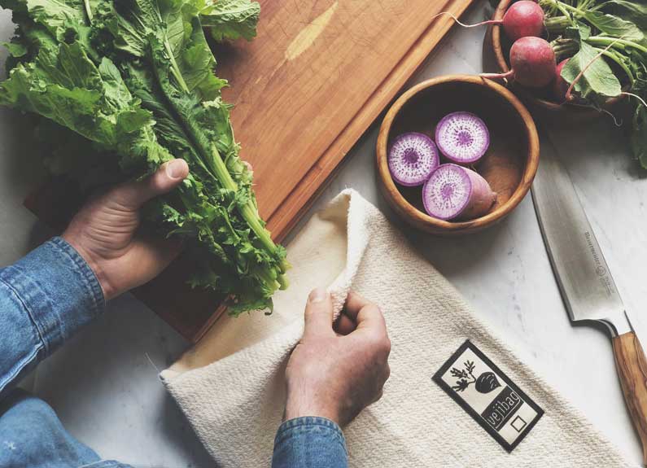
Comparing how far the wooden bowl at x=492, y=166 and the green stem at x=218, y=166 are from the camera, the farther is the wooden bowl.
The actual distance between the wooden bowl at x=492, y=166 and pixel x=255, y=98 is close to twenty-five centimetres.
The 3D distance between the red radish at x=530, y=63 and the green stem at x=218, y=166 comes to thirty-one centimetres.
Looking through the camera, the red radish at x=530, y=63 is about eighty-one centimetres away.
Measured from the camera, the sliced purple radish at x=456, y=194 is eighty-two centimetres away.
